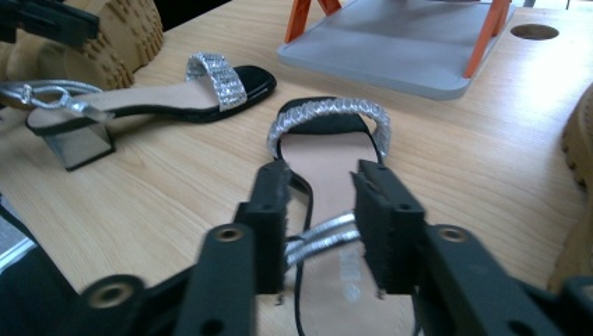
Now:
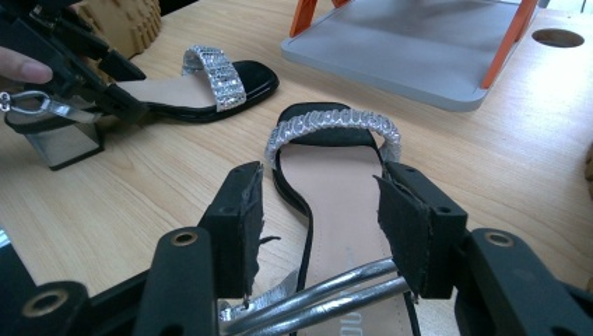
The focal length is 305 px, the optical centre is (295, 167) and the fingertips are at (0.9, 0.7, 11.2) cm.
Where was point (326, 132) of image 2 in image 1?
[322, 120]
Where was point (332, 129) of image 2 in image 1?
[327, 116]
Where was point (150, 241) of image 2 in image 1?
[162, 226]
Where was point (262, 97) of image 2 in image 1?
[261, 97]
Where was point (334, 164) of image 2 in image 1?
[331, 149]
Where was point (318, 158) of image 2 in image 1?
[315, 145]
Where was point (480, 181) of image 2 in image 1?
[466, 158]
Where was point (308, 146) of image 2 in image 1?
[306, 135]
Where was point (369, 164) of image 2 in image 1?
[363, 147]
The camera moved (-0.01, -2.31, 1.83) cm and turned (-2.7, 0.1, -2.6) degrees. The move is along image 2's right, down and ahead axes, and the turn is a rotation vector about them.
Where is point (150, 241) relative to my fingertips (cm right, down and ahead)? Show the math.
In image 1: (162, 226)
Lens distortion: small
Corrected for the turn = (162, 226) rotated by (2.7, -0.1, 2.6) degrees = (160, 205)
Parallax in y = 205 − 241 = -36 px
Pixels from centre = 205 − 167 = 38 px
Depth = (focal length × move down − pixels from centre × move ahead) / parallax = (305 × (-2.31) − 38 × 1.83) / (-36) = (-704.55 − 69.54) / (-36) = -774.09 / (-36) = 21.5 cm
Right of the camera = (x − centre x) × depth / focal length = (150 − 295) × 21.5 / 305 = -10.2 cm
Down from the camera = (y − centre y) × depth / focal length = (241 − 167) × 21.5 / 305 = 5.2 cm
From the fingertips = (right, down, depth) − fingertips = (-10.2, 5.2, 21.5) − (0.9, 0.7, 11.2) = (-11.1, 4.5, 10.3) cm
Between the fingers? no
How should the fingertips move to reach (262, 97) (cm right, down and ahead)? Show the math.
In image 1: (261, 97)
Lens distortion: small
Corrected for the turn = (261, 97) rotated by (2.7, -0.1, 2.6) degrees = (264, 80)
Parallax in y = 80 − 97 = -17 px
Pixels from centre = 80 − 167 = -87 px
Depth = (focal length × move down − pixels from centre × move ahead) / parallax = (305 × (-2.31) − (-87) × 1.83) / (-17) = (-704.55 − (-159.21)) / (-17) = -545.34 / (-17) = 32.1 cm
Right of the camera = (x − centre x) × depth / focal length = (262 − 295) × 32.1 / 305 = -3.5 cm
Down from the camera = (y − centre y) × depth / focal length = (97 − 167) × 32.1 / 305 = -7.4 cm
From the fingertips = (right, down, depth) − fingertips = (-3.5, -7.4, 32.1) − (0.9, 0.7, 11.2) = (-4.4, -8.1, 20.9) cm
Between the fingers? no
